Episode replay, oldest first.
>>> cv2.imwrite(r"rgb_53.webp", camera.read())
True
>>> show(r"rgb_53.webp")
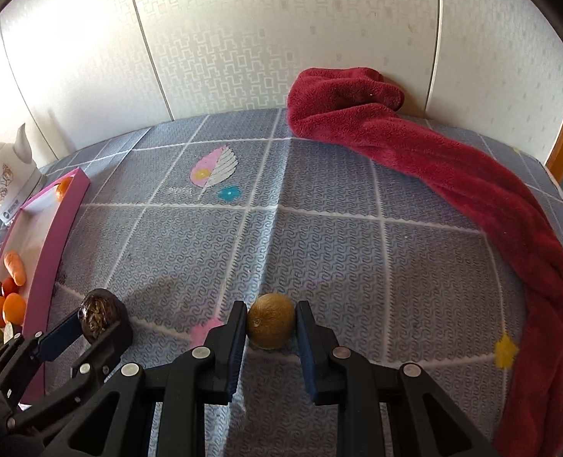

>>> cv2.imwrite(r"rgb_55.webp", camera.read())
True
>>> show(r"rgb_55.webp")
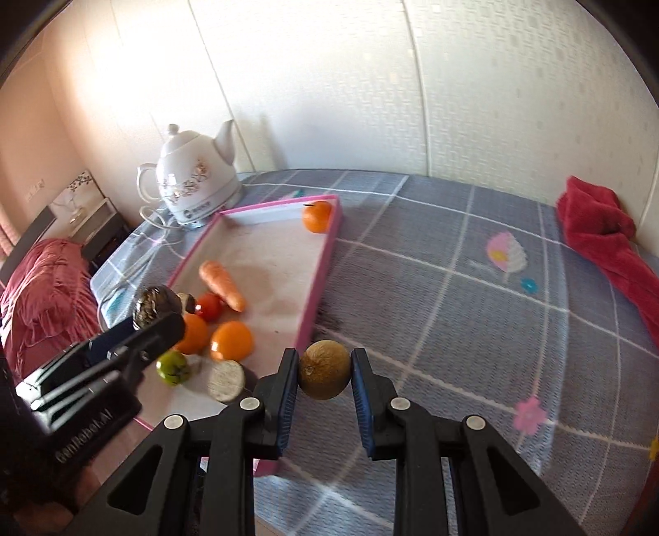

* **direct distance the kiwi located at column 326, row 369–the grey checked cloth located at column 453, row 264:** 17.9 cm.
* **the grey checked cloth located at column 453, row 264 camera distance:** 22.1 cm.
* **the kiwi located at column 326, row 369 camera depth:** 10.6 cm.
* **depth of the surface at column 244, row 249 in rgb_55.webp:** 31.5 cm.
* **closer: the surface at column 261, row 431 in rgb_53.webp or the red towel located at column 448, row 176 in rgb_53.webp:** The surface at column 261, row 431 in rgb_53.webp.
